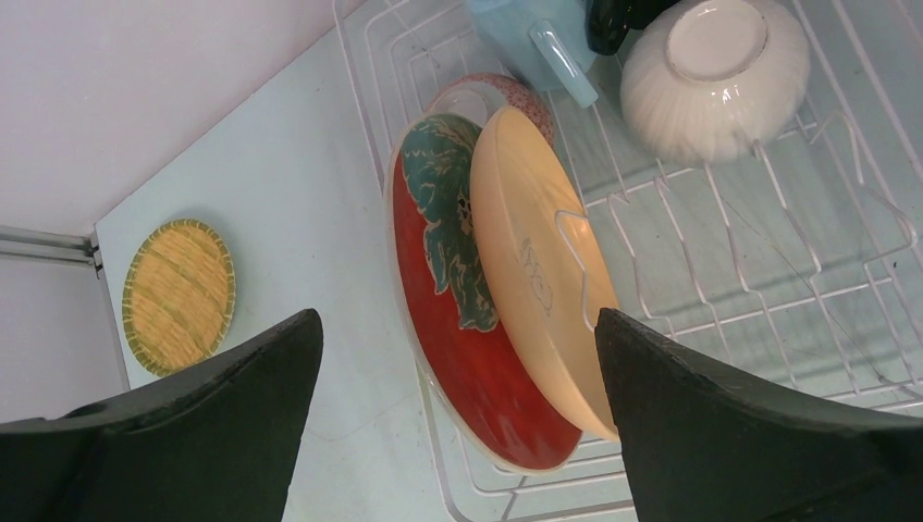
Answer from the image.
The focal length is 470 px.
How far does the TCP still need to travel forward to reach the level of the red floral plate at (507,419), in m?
approximately 0.008m
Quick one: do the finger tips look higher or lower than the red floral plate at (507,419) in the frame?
higher
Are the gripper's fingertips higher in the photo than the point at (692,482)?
yes
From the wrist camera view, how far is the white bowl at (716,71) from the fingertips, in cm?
approximately 23.5cm
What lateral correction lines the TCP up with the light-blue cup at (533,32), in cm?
4.8cm right
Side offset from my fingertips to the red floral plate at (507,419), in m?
0.024m right
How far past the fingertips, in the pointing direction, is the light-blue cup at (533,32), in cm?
approximately 22.6cm
